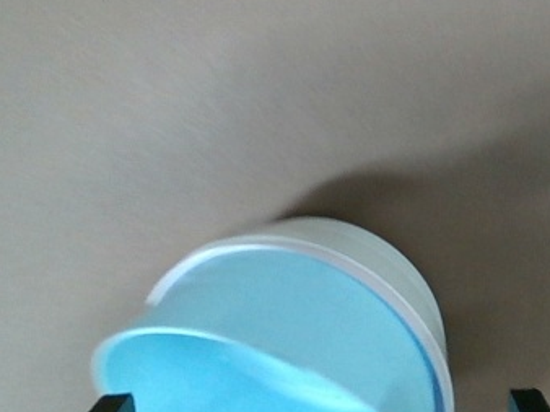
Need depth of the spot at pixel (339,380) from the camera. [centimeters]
17.2 cm
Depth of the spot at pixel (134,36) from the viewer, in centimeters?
25.2 cm
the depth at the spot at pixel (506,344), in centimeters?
24.1 cm
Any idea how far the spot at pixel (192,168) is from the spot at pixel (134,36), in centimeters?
5.6 cm
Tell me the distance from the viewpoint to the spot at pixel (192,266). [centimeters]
22.6 cm
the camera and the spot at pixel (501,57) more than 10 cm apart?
yes
